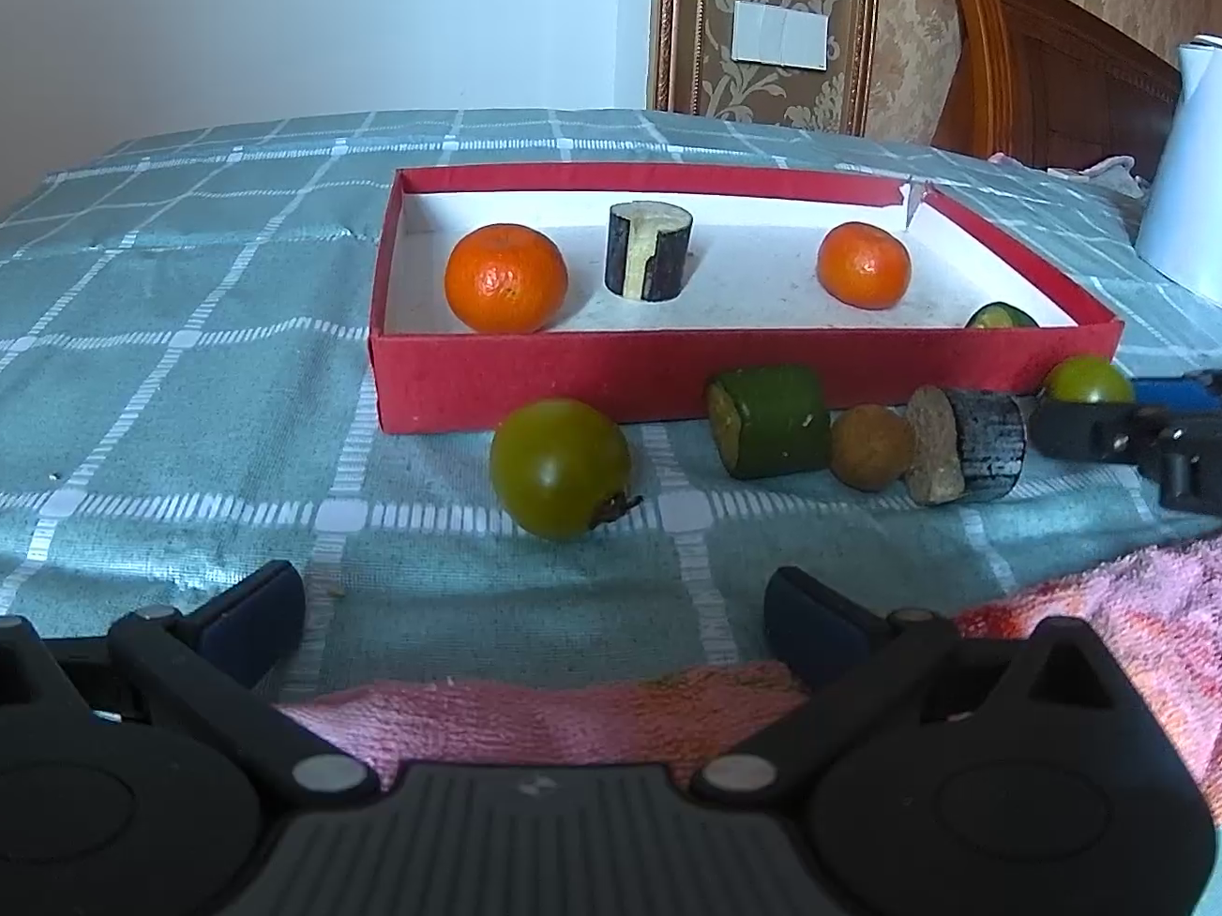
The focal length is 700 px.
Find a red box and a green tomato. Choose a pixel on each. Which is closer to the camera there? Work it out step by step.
Red box: at (640, 362), depth ≈ 19.9 cm
Green tomato: at (562, 463), depth ≈ 15.9 cm
Comparison: 15.9 < 19.9
Answer: green tomato
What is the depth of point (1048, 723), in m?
0.056
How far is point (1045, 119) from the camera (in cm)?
101.8
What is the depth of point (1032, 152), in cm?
102.0
